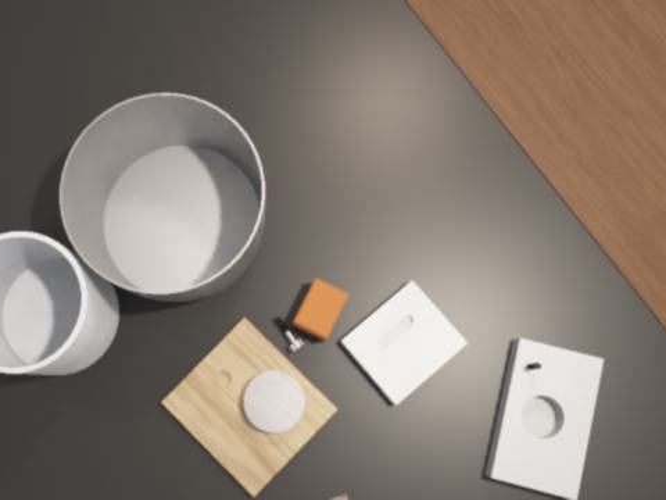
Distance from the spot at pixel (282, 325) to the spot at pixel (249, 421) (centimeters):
7.1cm
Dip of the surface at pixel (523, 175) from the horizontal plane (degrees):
0°
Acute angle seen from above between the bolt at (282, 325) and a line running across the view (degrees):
54°
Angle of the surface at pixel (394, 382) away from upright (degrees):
90°
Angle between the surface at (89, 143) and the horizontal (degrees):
89°
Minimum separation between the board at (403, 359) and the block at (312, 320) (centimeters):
1.0cm
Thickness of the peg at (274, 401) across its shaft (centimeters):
4.2cm
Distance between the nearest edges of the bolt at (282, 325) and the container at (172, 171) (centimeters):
3.9cm
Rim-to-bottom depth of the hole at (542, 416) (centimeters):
1.5cm
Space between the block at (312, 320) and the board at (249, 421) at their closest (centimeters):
2.1cm
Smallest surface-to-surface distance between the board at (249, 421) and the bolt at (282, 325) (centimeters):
0.6cm
